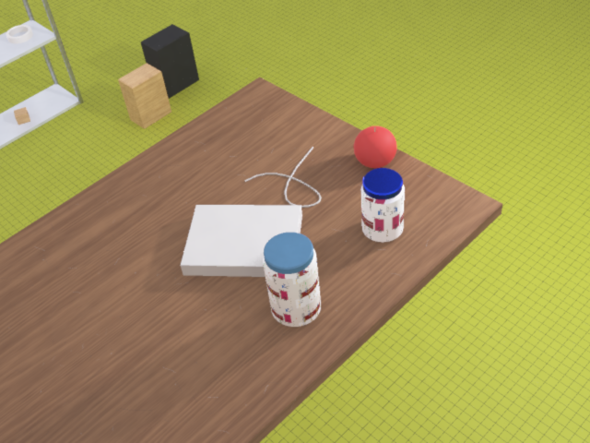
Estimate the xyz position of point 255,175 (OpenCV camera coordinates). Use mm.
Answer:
(-77, -89, 1429)

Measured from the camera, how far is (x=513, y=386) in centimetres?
199.3

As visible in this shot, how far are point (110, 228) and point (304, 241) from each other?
1.469ft

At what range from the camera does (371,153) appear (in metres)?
1.37

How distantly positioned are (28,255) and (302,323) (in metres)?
0.54

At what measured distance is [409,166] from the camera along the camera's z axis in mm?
1415

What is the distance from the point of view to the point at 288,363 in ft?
3.70

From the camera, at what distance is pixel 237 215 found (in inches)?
52.03

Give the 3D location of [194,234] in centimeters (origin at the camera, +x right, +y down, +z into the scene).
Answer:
(-17.8, 2.4, 129.7)

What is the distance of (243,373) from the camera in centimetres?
112.1

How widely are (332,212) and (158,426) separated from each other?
1.640 ft

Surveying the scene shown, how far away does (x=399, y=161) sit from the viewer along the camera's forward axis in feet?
4.69

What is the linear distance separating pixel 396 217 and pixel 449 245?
0.11m

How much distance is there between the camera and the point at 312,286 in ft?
3.67

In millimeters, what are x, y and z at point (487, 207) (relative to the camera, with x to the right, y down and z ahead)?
(346, -26, 1322)

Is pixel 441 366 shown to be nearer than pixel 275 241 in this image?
No

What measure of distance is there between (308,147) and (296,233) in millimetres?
403

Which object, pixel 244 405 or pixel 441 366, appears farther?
pixel 441 366

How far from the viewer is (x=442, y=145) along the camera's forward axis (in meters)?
2.71

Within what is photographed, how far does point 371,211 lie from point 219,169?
1.213ft
